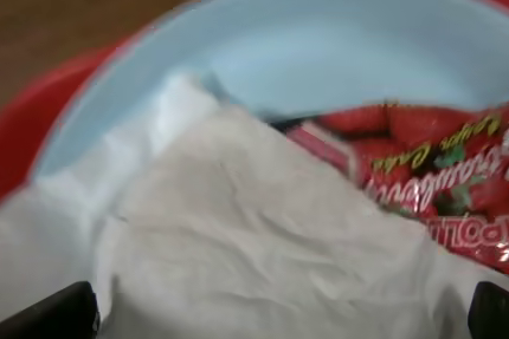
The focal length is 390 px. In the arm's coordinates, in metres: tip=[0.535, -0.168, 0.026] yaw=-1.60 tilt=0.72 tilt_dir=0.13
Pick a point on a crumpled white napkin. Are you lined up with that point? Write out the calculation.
Crumpled white napkin: pixel (262, 247)
Spot straight below the gripper: (282, 301)
Offset right in the image ≈ -0.005 m
Offset up in the image ≈ 0.013 m
Image right, in the arm's axes = (cos(yaw), sin(yaw)) = (cos(-1.60), sin(-1.60)) = (-0.029, -1.000)
Image up, in the arm's axes = (-sin(yaw), cos(yaw)) = (1.000, -0.029)
Move = offset right × image right + offset up × image up = -0.005 × (-0.029, -1.000) + 0.013 × (1.000, -0.029) = (0.013, 0.005) m
Target = tip + move = (0.535, -0.168) + (0.013, 0.005) = (0.548, -0.163) m
Length of the move = √(0.013² + 0.005²) = 0.014 m
Lined up (within 0.02 m)? 0.014 < 0.02, so yes
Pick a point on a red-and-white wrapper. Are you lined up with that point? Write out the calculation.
Red-and-white wrapper: pixel (476, 200)
Spot straight below the gripper: (282, 301)
Offset right in the image ≈ 0.052 m
Offset up in the image ≈ 0.027 m
Image right, in the arm's axes = (cos(yaw), sin(yaw)) = (cos(-1.60), sin(-1.60)) = (-0.029, -1.000)
Image up, in the arm's axes = (-sin(yaw), cos(yaw)) = (1.000, -0.029)
Move = offset right × image right + offset up × image up = 0.052 × (-0.029, -1.000) + 0.027 × (1.000, -0.029) = (0.025, -0.053) m
Target = tip + move = (0.535, -0.168) + (0.025, -0.053) = (0.560, -0.221) m
Length of the move = √(0.025² + (-0.053)²) = 0.059 m
Lined up (within 0.02 m)? 0.059 ≥ 0.02, so no
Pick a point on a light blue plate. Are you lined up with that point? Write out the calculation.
Light blue plate: pixel (382, 49)
Spot straight below the gripper: (282, 301)
Offset right in the image ≈ 0.031 m
Offset up in the image ≈ 0.079 m
Image right, in the arm's axes = (cos(yaw), sin(yaw)) = (cos(-1.60), sin(-1.60)) = (-0.029, -1.000)
Image up, in the arm's axes = (-sin(yaw), cos(yaw)) = (1.000, -0.029)
Move = offset right × image right + offset up × image up = 0.031 × (-0.029, -1.000) + 0.079 × (1.000, -0.029) = (0.078, -0.033) m
Target = tip + move = (0.535, -0.168) + (0.078, -0.033) = (0.613, -0.201) m
Length of the move = √(0.078² + (-0.033)²) = 0.085 m
Lined up (within 0.02 m)? 0.085 ≥ 0.02, so no
